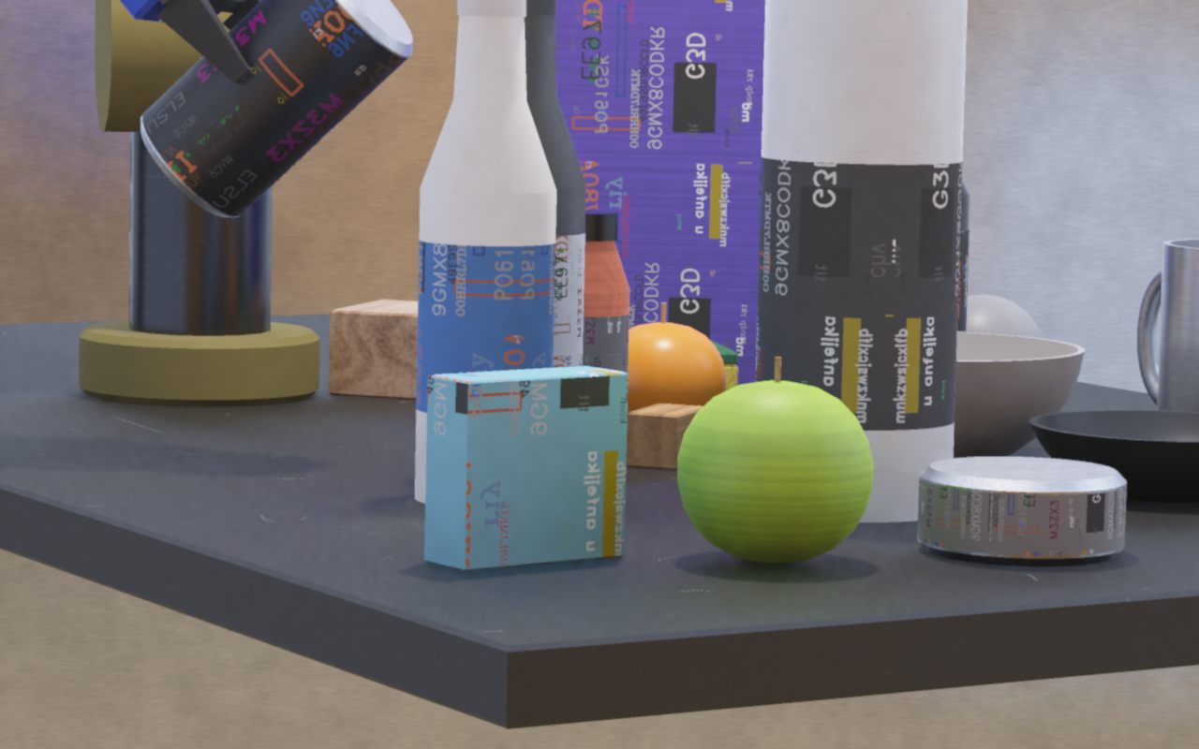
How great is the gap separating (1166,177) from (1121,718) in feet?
2.015

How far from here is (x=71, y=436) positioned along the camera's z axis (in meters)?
1.989

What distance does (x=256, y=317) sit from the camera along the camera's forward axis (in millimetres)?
2165

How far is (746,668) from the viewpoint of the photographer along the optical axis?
147.5 centimetres

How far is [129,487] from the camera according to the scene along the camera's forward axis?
1.811 m

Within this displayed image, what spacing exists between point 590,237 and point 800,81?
0.205 meters

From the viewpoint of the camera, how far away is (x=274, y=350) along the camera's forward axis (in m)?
2.139

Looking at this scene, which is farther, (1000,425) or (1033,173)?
(1033,173)

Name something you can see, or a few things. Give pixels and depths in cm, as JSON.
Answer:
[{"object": "mug", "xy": [1176, 330], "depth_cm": 194.4}, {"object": "can", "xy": [275, 100], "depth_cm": 186.6}]

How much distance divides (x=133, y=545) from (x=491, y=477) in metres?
0.184

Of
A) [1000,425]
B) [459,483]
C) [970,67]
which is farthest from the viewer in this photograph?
[970,67]

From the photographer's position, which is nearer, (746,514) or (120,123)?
(746,514)

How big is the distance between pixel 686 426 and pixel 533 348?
169 millimetres

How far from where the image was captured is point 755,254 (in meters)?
2.189

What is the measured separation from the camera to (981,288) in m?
4.495

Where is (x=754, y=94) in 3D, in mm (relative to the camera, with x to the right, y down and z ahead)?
(83, -151, 2180)

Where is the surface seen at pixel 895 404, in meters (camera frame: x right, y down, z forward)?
(0.128, 0.013, 1.748)

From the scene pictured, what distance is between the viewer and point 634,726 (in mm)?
4474
